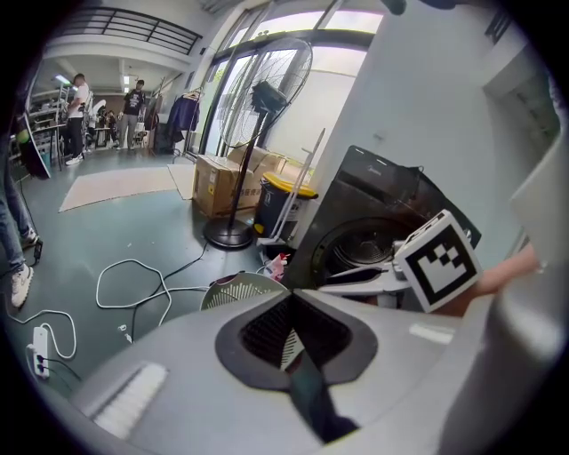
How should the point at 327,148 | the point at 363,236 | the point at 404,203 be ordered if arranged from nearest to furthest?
the point at 404,203, the point at 363,236, the point at 327,148

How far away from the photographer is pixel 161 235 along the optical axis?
28.66 inches

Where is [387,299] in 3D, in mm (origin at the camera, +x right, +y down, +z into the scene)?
(107, 77, 113)

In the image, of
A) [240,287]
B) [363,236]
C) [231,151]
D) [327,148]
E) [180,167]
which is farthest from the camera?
[180,167]

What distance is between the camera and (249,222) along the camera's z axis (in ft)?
4.285

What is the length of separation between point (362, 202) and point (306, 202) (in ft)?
2.357

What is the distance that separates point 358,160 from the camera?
0.357 m

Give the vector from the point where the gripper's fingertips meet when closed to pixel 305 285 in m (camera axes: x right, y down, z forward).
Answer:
(0.076, 0.211, 0.463)

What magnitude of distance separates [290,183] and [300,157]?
0.716m

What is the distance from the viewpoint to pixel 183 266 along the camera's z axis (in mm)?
652

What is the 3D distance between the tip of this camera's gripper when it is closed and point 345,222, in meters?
0.375

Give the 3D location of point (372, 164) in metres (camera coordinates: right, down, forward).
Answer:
(0.257, -0.186, 0.338)

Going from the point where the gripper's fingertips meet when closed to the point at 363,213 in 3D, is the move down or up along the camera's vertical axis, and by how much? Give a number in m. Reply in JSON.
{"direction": "up", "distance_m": 0.096}

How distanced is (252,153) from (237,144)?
0.281 m

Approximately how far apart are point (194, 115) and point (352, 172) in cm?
320.2

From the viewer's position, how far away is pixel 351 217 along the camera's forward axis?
0.411 metres

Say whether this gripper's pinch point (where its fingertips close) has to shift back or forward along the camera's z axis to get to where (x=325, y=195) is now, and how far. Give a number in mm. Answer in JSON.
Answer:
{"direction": "forward", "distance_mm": 330}

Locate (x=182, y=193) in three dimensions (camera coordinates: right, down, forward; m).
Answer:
(-1.139, -0.373, 1.233)

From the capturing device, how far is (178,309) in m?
0.463

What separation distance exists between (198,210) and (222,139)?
58.79 inches

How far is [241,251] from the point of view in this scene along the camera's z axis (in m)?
0.948

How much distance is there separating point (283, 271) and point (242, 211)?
34.63 inches

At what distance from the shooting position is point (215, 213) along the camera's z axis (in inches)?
42.89

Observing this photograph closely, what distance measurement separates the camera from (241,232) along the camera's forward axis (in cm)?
106.2

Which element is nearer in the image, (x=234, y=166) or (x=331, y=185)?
(x=331, y=185)

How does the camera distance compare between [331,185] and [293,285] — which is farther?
[293,285]

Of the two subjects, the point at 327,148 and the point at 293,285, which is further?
the point at 327,148
